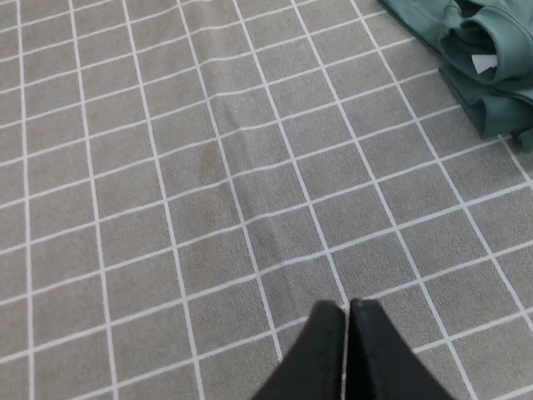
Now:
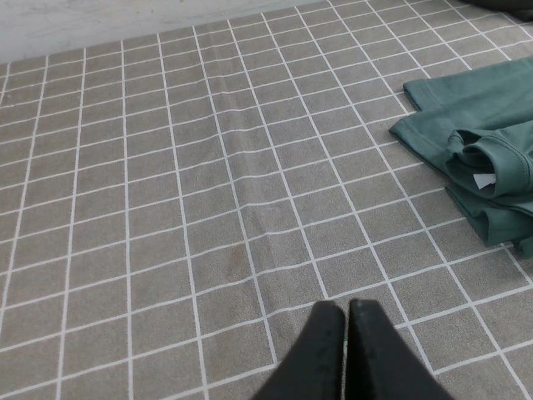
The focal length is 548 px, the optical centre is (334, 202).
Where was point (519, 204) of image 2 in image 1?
[521, 91]
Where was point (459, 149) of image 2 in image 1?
[457, 23]
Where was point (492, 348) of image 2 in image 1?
[483, 252]
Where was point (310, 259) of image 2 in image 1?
[289, 158]
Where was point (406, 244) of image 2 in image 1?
[395, 138]
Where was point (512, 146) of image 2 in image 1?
[517, 20]
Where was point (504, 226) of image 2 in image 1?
[503, 117]
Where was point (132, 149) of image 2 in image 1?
[81, 26]
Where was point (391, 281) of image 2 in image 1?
[378, 181]
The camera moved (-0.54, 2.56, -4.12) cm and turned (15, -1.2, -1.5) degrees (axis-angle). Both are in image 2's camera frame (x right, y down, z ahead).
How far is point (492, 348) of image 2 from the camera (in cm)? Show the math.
Same point in image 1: (483, 252)
Lens distortion: small
Without the rotation = (483, 252) rotated by (-15, 1.2, 1.5) degrees = (502, 409)
Parallax in y = 409 - 348 = 61 px
Pixels from centre = 409 - 202 = 207 px
Depth = (focal length * move down - pixels from centre * move ahead) / parallax = (548 * 2.56 - 207 * (-4.12)) / 61 = (1402.88 - (-852.84)) / 61 = 2255.72 / 61 = 37.0 cm
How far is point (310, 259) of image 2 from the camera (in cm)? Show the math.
Same point in image 1: (289, 158)
Lens distortion: small
Without the rotation = (289, 158) rotated by (-15, 1.2, 1.5) degrees = (299, 302)
Parallax in y = 302 - 259 = 43 px
Pixels from centre = 302 - 202 = 100 px
Depth = (focal length * move down - pixels from centre * move ahead) / parallax = (548 * 2.56 - 100 * (-4.12)) / 43 = (1402.88 - (-412)) / 43 = 1814.88 / 43 = 42.2 cm
